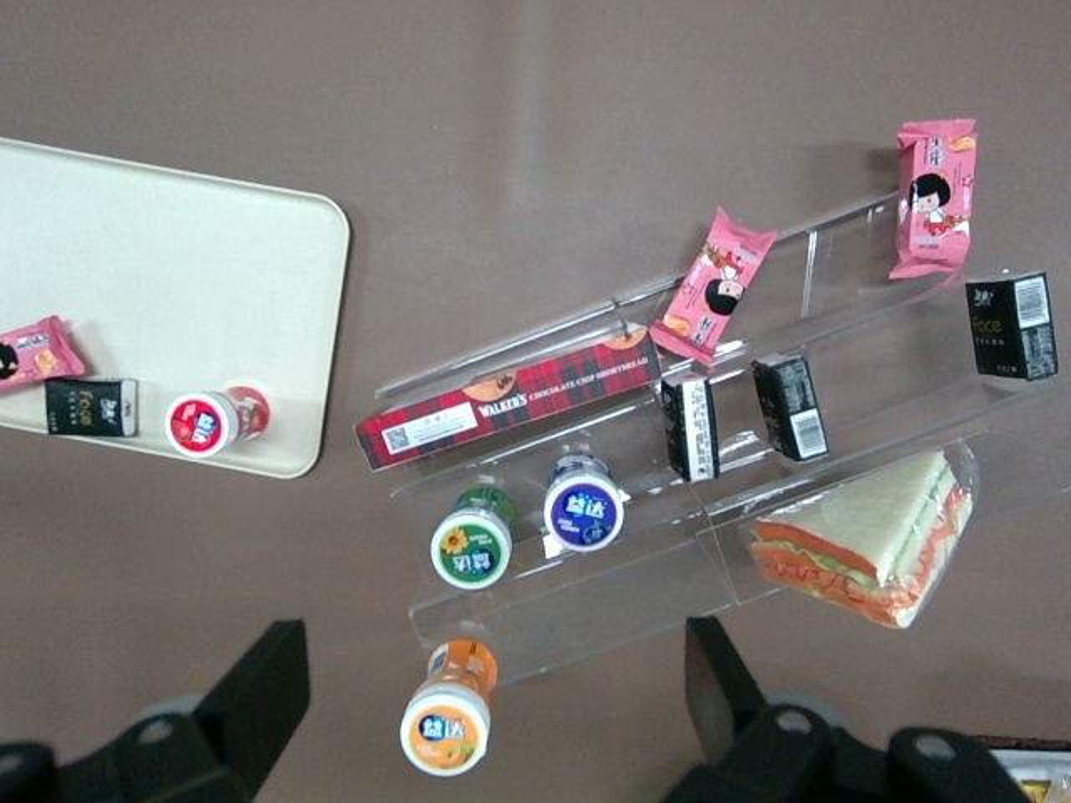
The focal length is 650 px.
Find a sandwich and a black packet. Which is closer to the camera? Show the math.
Sandwich: pixel (867, 544), depth ≈ 36.8 cm
Black packet: pixel (1009, 308), depth ≈ 44.6 cm
Depths: 36.8 < 44.6
Answer: sandwich
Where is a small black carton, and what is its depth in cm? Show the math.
Pixel: (686, 392)
Opposite edges: (684, 374), (697, 480)
Size in pixels = √((697 - 684)² + (480 - 374)²) = 107 px
Real size ≈ 7.8 cm
Distance from the camera = focal length × real size / size in pixels = 650 × 7.8 / 107 = 47.4 cm
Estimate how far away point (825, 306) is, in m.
0.585
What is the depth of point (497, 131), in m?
0.576
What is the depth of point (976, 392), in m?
0.589
